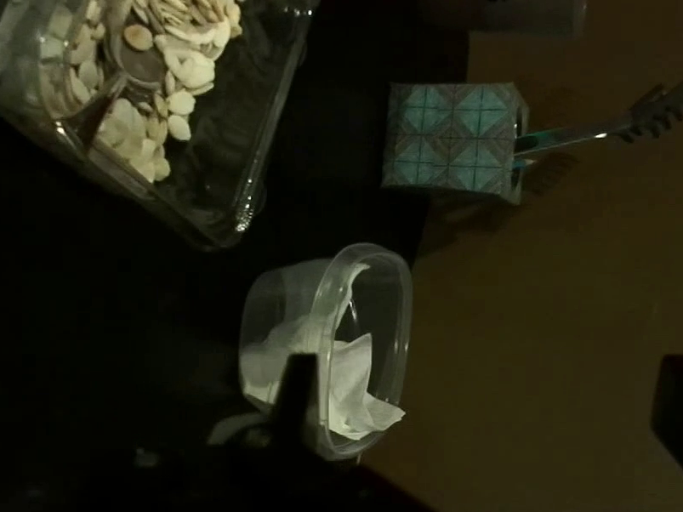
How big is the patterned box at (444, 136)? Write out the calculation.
Physical size: about 12.8 cm
Endpoints: (388, 131), (513, 143)
Apparent size = sqrt((513 - 388)^2 + (143 - 131)^2) = 126 px
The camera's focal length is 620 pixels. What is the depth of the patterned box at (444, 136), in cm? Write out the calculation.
Distance from the camera = focal length * physical size / apparent size = 620 * 12.8 / 126 = 63.0 cm
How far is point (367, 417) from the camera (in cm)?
48.0
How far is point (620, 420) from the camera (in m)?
0.660
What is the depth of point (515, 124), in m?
0.620
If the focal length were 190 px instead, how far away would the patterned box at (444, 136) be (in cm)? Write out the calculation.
Distance from the camera = focal length * physical size / apparent size = 190 * 12.8 / 126 = 19.3 cm
